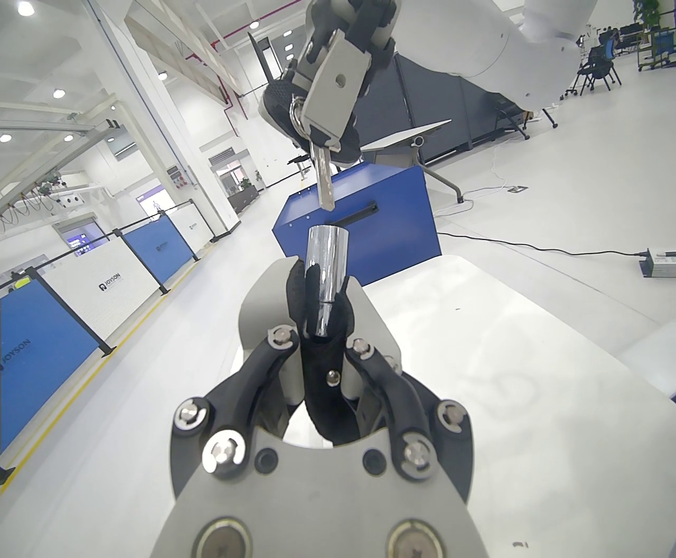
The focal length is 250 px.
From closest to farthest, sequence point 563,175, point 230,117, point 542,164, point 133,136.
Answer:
point 563,175
point 542,164
point 133,136
point 230,117

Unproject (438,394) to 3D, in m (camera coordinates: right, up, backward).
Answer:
(0.157, -0.152, -0.340)

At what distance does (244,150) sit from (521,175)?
6.848 m

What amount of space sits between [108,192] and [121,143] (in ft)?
3.768

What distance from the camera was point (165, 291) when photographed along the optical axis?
4.046m

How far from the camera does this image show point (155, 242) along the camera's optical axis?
4.218 m

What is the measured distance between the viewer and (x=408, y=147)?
7.673 feet

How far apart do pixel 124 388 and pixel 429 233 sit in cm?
256.5

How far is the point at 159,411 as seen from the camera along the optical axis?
1.559 m

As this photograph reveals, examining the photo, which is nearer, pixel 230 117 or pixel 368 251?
pixel 368 251

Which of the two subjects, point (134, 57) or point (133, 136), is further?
point (133, 136)

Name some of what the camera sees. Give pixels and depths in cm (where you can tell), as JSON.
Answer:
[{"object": "key", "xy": [322, 182], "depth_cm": 12.5}, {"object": "cable lock", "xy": [322, 369]}, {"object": "chrome cylinder", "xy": [325, 275], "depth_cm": 11.4}]

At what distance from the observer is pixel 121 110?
4.135m

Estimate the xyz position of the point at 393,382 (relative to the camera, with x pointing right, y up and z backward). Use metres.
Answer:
(0.022, -0.031, -0.078)

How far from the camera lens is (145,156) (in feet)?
15.225

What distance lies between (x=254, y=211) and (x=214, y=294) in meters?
4.352

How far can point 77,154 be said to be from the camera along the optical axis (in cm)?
473.4

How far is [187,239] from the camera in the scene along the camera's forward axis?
5.158 m
